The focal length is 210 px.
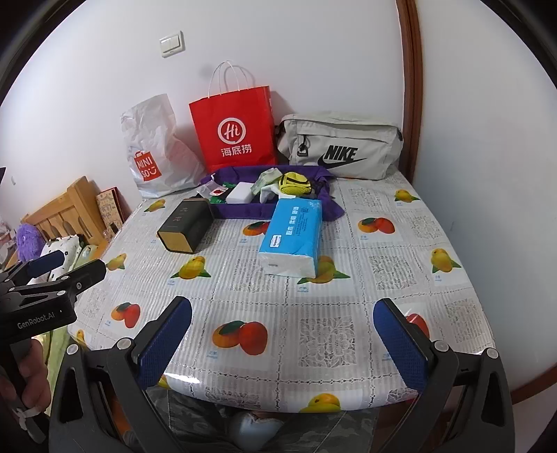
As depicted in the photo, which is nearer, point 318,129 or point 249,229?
point 249,229

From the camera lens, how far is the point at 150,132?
476mm

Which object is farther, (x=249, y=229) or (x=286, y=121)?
(x=286, y=121)

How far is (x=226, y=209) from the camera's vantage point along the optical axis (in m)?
0.48

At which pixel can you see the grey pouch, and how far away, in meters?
(343, 146), 0.538 meters

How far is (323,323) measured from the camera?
28.9cm

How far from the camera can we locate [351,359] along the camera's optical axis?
24.1 centimetres

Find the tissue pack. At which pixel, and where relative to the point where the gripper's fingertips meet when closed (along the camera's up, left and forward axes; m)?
[294,237], offset (0.037, -0.018, 0.216)

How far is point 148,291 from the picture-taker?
1.166 ft

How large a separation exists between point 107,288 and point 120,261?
0.09 metres

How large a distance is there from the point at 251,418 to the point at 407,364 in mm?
462

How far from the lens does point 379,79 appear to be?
534mm

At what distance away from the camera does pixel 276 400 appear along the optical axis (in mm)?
213

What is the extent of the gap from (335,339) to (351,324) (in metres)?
0.03

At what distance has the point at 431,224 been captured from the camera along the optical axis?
41.6cm

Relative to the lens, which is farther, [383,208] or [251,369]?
[383,208]

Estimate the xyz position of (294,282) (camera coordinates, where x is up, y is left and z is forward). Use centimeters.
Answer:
(-7.5, -1.9, 34.9)

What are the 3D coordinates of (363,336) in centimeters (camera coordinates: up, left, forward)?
(-13.8, -11.2, 26.2)

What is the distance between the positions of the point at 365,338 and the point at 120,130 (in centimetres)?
104.0
